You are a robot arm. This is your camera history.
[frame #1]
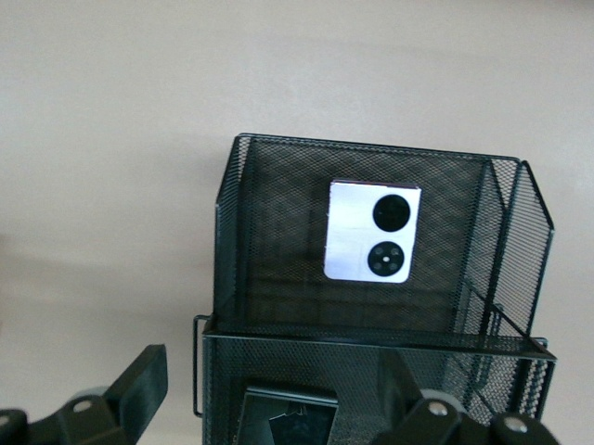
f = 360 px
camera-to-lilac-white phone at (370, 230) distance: 0.30 meters.
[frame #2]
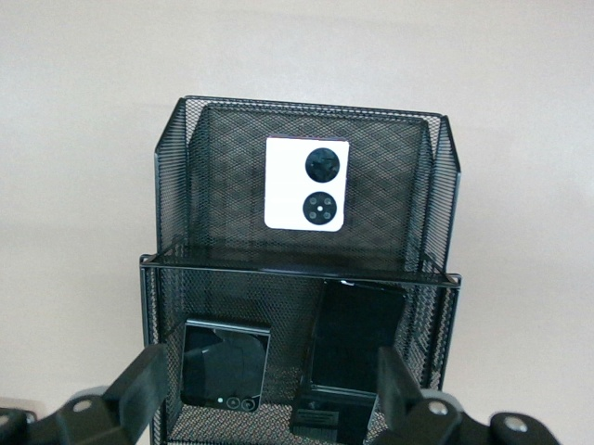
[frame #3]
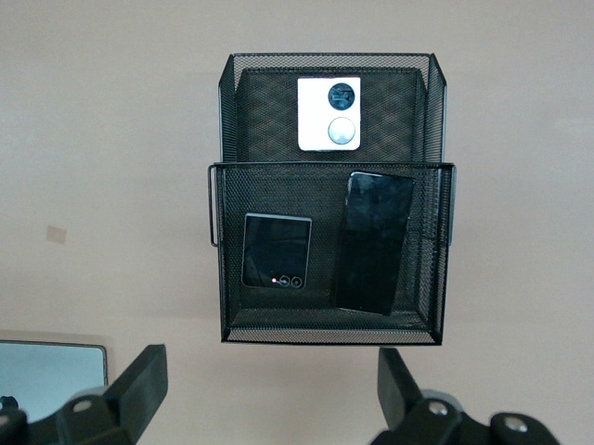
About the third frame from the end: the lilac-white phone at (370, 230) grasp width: 0.08 meters.
